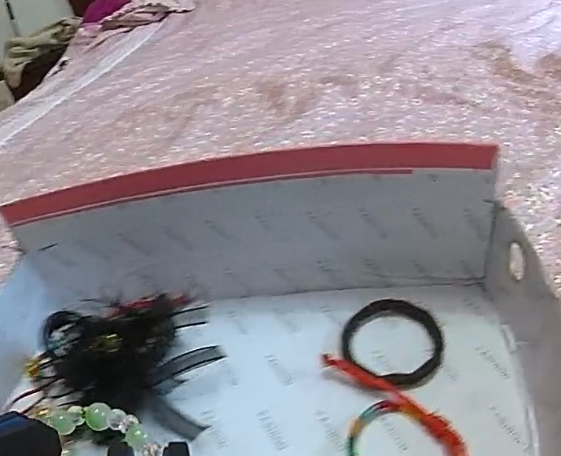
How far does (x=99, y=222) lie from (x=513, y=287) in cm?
21.4

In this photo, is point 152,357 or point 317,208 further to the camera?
point 317,208

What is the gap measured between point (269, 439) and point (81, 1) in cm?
204.8

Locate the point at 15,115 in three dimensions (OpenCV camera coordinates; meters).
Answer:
(-0.512, -0.251, 0.857)

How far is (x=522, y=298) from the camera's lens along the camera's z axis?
0.656 feet

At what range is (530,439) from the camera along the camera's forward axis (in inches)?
6.59

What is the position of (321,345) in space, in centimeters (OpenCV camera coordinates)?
(2.1, 5.6, 23.0)

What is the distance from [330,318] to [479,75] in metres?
0.437

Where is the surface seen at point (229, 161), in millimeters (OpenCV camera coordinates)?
(-23, -31, 224)

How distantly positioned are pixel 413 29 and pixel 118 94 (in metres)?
0.510

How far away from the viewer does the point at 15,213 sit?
246mm

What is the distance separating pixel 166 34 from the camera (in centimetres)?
122.9

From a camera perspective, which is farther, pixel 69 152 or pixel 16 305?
pixel 69 152

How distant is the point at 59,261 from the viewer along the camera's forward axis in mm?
267

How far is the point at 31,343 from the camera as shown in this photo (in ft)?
0.842

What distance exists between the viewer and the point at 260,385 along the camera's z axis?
21.4cm

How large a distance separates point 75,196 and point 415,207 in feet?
0.564

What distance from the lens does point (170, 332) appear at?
22.8 centimetres

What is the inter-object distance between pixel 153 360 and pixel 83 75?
1.000 meters

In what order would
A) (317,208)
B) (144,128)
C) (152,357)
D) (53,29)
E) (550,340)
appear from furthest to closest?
1. (53,29)
2. (144,128)
3. (317,208)
4. (152,357)
5. (550,340)

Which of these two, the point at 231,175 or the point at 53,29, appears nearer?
the point at 231,175

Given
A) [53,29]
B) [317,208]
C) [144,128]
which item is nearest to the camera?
[317,208]

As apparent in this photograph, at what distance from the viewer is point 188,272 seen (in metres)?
0.267
